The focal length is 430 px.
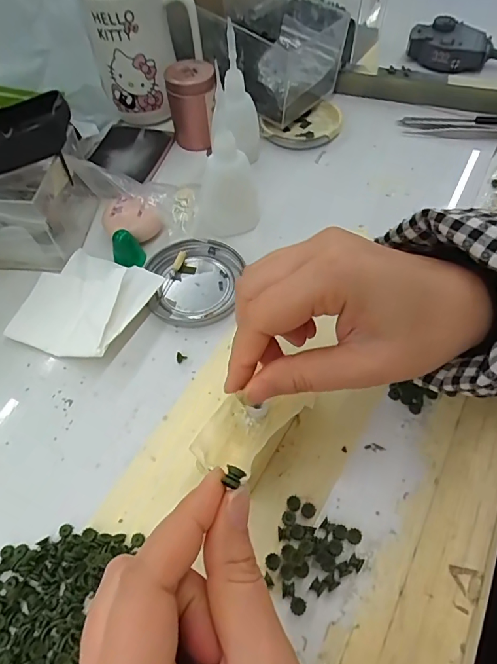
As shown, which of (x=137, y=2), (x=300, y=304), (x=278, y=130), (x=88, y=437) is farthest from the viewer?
(x=278, y=130)

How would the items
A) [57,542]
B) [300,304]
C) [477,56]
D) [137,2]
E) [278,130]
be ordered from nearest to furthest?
[300,304], [57,542], [137,2], [278,130], [477,56]

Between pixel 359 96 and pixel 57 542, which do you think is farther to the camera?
pixel 359 96

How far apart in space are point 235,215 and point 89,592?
265mm

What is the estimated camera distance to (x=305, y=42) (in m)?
0.43

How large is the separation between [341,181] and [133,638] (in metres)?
0.37

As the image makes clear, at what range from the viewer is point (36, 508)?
0.25 meters

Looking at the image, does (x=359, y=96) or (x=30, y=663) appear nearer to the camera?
(x=30, y=663)

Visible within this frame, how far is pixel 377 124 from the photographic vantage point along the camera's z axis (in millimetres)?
431

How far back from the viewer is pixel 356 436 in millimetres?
263

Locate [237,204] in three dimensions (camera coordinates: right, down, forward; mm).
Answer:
(-9, -99, 334)

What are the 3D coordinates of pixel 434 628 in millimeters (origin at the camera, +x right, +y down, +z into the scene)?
(90, 144, 209)

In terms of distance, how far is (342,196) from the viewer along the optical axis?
0.39 meters

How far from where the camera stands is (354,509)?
9.47 inches

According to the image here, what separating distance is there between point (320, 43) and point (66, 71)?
0.25 meters

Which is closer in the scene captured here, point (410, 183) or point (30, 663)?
point (30, 663)

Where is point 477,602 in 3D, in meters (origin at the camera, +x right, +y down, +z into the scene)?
(0.114, 0.134, 0.214)

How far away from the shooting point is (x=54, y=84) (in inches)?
17.11

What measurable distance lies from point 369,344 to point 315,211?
0.24m

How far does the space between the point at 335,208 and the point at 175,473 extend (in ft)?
0.88

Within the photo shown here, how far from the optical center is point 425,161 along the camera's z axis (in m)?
0.40

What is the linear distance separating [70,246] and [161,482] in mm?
221

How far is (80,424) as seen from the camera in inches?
10.79
